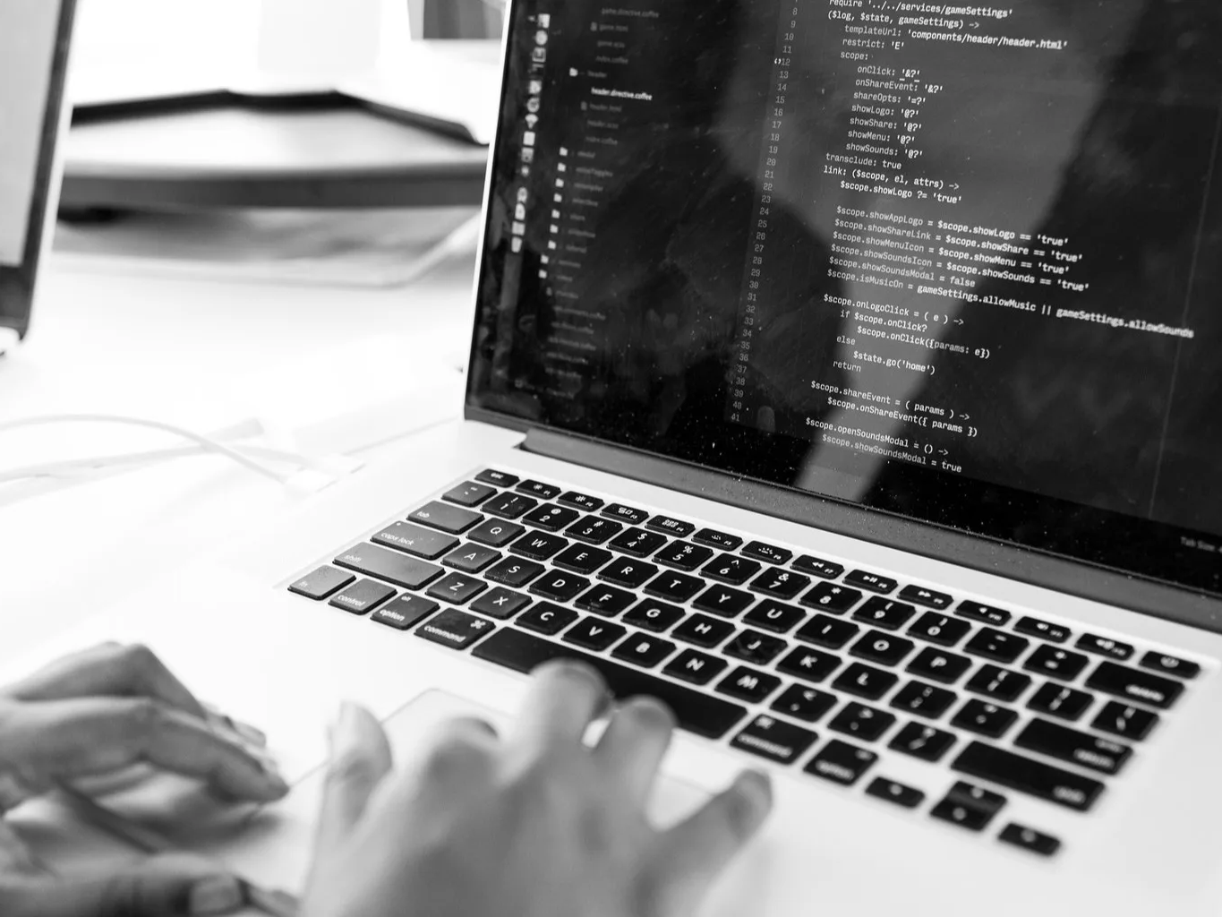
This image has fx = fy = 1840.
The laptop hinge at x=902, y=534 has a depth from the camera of 63.0 centimetres.
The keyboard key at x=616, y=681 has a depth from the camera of 56.1 centimetres.
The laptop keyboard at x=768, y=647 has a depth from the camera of 56.9 centimetres.
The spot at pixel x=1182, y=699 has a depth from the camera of 53.8 centimetres.
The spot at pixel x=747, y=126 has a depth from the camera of 66.9 centimetres.
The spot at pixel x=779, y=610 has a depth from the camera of 58.9 centimetres.
